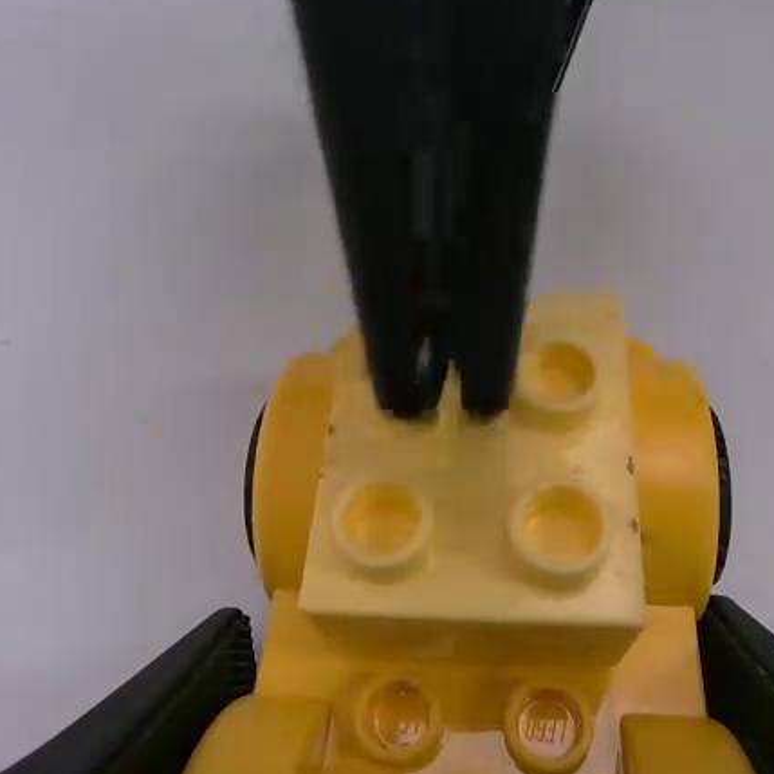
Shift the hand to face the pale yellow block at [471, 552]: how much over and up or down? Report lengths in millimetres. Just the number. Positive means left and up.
0, 28
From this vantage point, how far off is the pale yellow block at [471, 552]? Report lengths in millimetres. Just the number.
69
